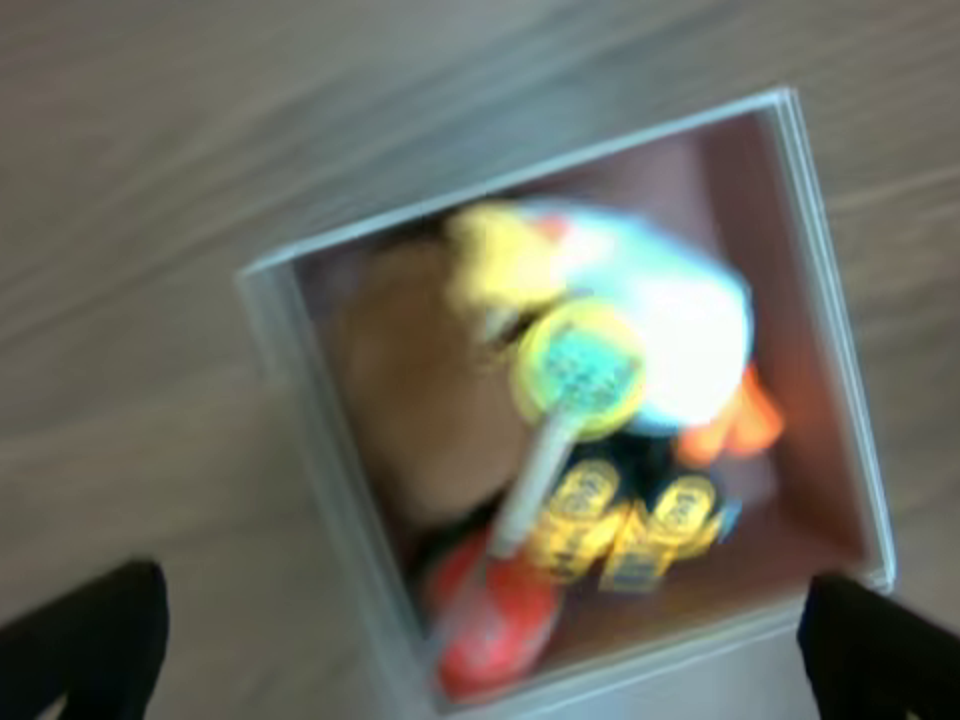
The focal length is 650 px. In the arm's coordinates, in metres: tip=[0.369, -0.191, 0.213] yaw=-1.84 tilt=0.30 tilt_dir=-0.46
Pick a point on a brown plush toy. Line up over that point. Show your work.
Brown plush toy: at (439, 427)
Going straight down, the gripper lands at: (467, 389)
Gap right in the picture ~ -0.011 m
Gap up in the picture ~ -0.014 m
Picture right, in the arm's axes = (cos(yaw), sin(yaw)) = (cos(-1.84), sin(-1.84)) = (-0.266, -0.964)
Picture up, in the arm's axes = (-sin(yaw), cos(yaw)) = (0.964, -0.266)
Move = gap right * picture right + gap up * picture up = -0.011 * (-0.266, -0.964) + (-0.014) * (0.964, -0.266) = (-0.011, 0.014) m
Goal = tip + move = (0.369, -0.191) + (-0.011, 0.014) = (0.358, -0.177) m
Distance to move = sqrt((-0.011)**2 + 0.014**2) = 0.018 m
Lined up to begin with (within 0.02 m)? 0.018 < 0.02, so yes
